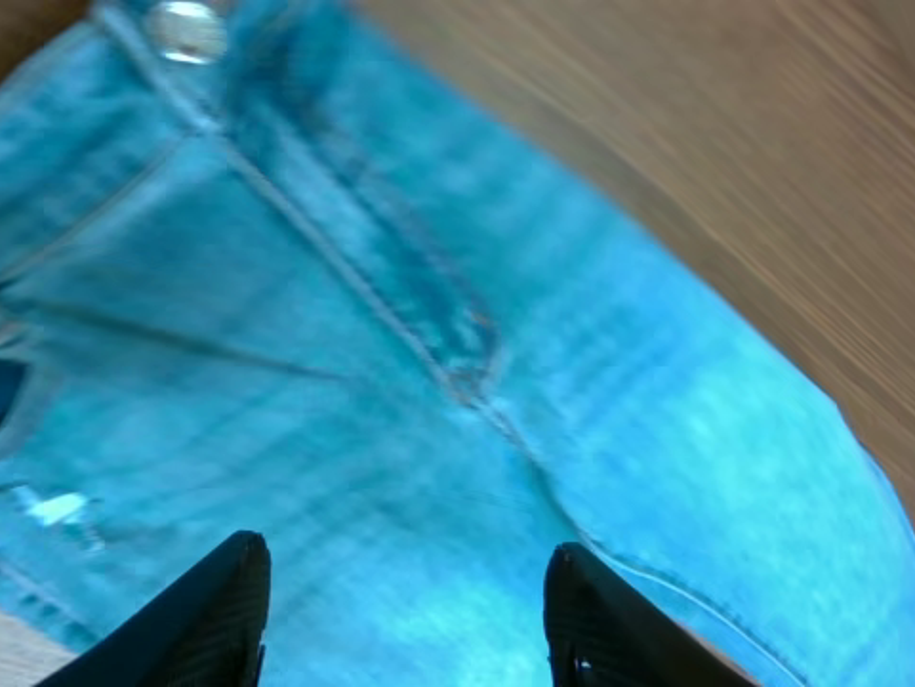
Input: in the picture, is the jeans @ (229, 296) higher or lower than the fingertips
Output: Higher
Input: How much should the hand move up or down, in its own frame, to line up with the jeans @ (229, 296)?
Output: Down by 2.1 cm
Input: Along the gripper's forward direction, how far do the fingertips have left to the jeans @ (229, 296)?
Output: About 16.3 cm
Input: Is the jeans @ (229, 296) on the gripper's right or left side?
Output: Left
